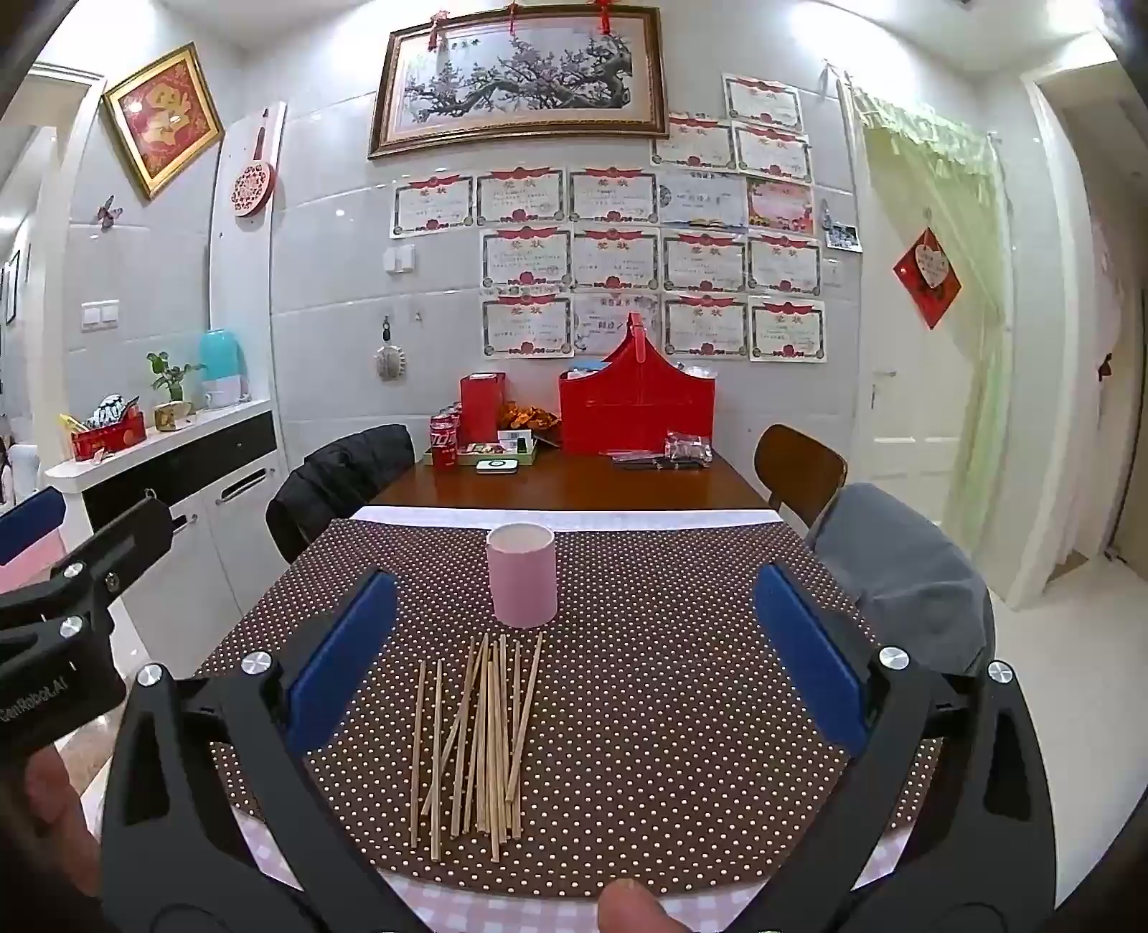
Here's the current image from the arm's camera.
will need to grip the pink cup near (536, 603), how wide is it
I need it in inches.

about 3.1 in

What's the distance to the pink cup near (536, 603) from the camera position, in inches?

about 19.5 in

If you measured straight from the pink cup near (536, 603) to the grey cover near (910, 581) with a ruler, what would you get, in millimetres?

about 535 mm

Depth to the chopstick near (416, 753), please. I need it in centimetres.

about 30.4 cm

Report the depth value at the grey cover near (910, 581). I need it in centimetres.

about 48.6 cm

